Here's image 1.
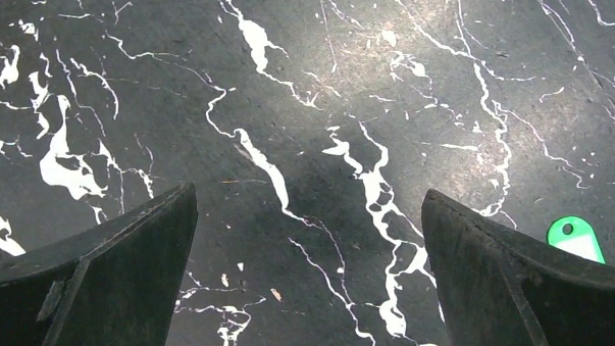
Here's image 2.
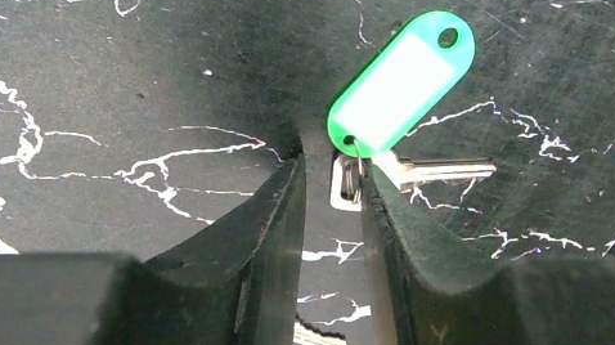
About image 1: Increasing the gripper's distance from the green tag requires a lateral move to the left.
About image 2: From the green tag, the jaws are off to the left as seen in the photo.
